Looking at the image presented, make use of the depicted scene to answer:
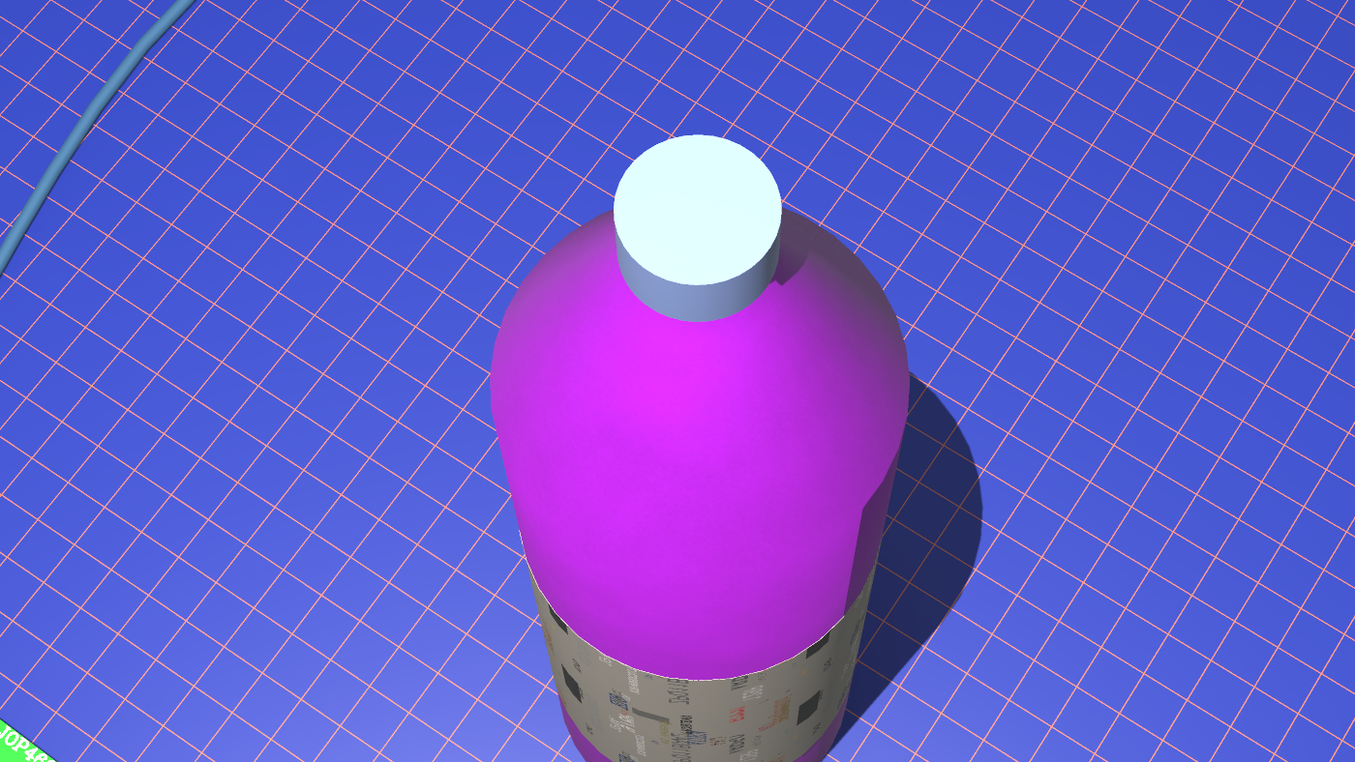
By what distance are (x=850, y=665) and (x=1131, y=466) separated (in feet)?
0.493

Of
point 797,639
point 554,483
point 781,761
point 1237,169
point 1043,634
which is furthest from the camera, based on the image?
point 1237,169

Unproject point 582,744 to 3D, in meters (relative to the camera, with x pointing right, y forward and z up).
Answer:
(-0.028, 0.672, -0.105)

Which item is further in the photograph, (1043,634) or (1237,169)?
(1237,169)

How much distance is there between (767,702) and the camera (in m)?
0.572

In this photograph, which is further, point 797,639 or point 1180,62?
point 1180,62

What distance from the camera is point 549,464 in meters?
0.469

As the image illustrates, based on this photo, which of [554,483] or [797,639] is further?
[797,639]

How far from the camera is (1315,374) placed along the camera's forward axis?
73.7 centimetres

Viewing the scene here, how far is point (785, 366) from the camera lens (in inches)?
17.45

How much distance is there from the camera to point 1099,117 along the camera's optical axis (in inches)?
30.45

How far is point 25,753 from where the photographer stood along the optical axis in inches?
26.83

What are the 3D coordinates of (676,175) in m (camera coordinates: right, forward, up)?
(0.000, 0.417, 0.037)

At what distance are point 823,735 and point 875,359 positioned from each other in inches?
8.35

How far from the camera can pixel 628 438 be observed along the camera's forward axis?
45.1 centimetres

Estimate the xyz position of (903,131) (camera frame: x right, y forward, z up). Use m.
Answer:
(0.075, 0.772, 0.083)

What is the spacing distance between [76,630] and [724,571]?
1.019 feet

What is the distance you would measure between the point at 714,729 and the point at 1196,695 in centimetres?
18.4

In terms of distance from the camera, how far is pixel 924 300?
0.749 m

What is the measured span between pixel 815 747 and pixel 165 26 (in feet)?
1.096

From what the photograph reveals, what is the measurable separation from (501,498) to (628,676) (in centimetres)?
18.1

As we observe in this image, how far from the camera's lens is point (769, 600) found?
19.37 inches

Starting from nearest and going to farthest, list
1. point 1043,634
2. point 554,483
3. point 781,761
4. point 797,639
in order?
point 554,483, point 797,639, point 781,761, point 1043,634
